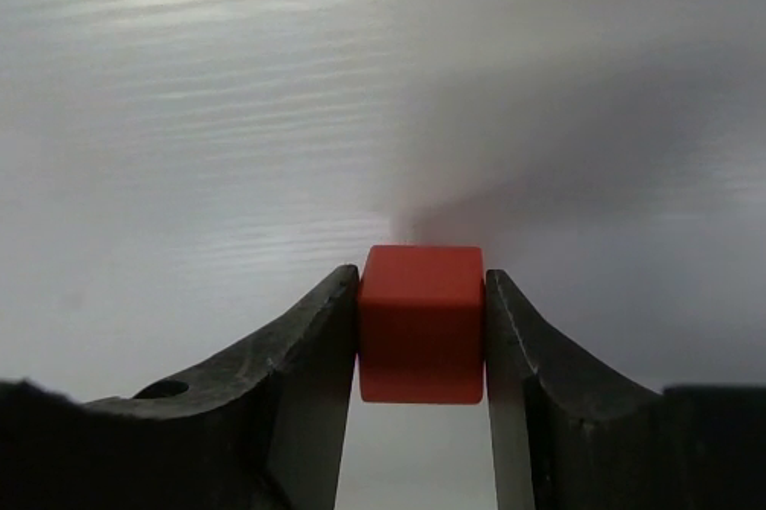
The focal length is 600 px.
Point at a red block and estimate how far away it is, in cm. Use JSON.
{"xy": [422, 294], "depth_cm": 12.9}
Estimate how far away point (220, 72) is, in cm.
16.5
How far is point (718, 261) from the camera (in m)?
0.179
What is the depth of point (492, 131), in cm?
16.8
